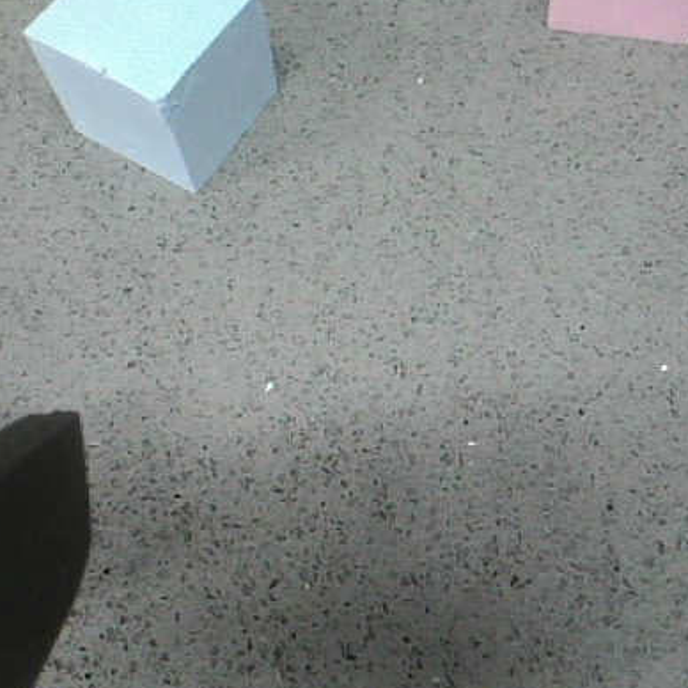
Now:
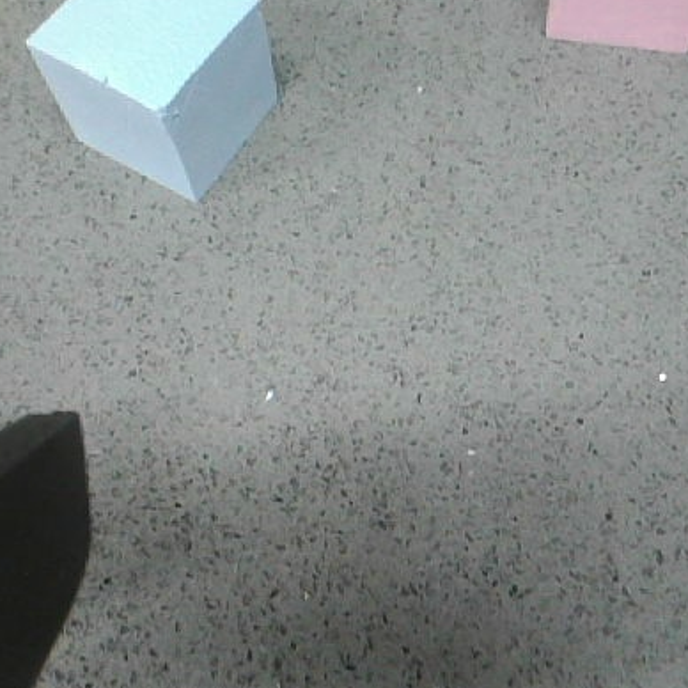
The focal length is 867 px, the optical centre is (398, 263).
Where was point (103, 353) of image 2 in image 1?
[102, 345]
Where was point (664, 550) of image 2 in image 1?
[665, 540]
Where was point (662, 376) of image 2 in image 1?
[663, 368]
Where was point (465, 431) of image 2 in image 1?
[466, 422]
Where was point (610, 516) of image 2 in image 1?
[611, 507]
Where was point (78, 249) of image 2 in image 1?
[77, 240]
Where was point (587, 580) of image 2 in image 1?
[588, 570]
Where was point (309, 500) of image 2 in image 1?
[309, 491]
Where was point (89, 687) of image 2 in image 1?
[89, 676]
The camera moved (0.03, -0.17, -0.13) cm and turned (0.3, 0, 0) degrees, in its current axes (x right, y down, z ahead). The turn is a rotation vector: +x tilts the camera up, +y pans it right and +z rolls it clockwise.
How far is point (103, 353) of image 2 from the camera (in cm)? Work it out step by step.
In image 1: (102, 345)
Lens distortion: small
Corrected for the turn = (102, 345) rotated by (-0.3, 0, 0) degrees = (102, 350)
Parallax in y = 350 - 353 = -3 px, too small to triangulate
Depth by eye ≈ 31.8 cm
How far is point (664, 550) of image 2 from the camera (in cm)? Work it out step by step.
In image 1: (665, 540)
Lens distortion: small
Corrected for the turn = (665, 540) rotated by (-0.3, 0, 0) degrees = (665, 545)
Parallax in y = 545 - 550 = -5 px, too small to triangulate
Depth by eye ≈ 28.9 cm
